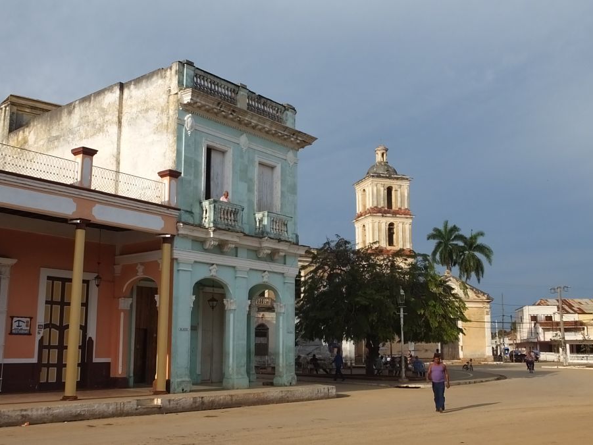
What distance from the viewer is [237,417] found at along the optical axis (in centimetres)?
1403

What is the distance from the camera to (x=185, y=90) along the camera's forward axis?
17.6m

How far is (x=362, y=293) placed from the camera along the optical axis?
2658cm

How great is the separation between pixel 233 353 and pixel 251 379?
248 cm

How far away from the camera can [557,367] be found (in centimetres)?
4778

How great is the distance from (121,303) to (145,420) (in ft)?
18.5

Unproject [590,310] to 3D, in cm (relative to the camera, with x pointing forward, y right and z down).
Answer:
(7451, 3318, 991)

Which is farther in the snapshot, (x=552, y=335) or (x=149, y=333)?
(x=552, y=335)

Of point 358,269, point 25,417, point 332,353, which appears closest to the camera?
point 25,417

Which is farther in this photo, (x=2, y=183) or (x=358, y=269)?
(x=358, y=269)

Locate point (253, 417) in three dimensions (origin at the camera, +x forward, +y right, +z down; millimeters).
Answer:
(14068, -918, 4182)

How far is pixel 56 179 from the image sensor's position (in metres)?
17.7

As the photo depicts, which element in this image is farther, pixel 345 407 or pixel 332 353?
pixel 332 353

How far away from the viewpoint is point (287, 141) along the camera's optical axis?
21.1 m

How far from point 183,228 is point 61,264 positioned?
337cm

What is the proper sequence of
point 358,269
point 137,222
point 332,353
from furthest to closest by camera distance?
point 332,353 → point 358,269 → point 137,222

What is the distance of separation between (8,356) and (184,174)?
6.32 m

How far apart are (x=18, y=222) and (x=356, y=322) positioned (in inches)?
581

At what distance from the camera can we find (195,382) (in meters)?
19.8

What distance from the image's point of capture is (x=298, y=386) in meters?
19.3

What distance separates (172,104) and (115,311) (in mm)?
6003

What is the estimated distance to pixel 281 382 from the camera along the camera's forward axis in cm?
1995

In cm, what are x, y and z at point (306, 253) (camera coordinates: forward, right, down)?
(2416, 36, 115)
